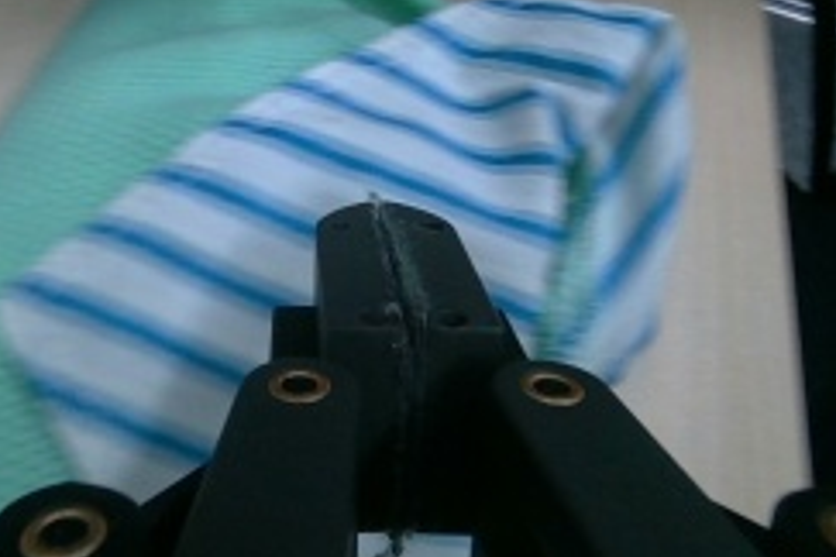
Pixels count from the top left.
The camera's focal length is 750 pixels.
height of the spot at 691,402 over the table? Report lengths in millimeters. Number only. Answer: 0
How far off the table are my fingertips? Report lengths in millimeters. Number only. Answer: 48
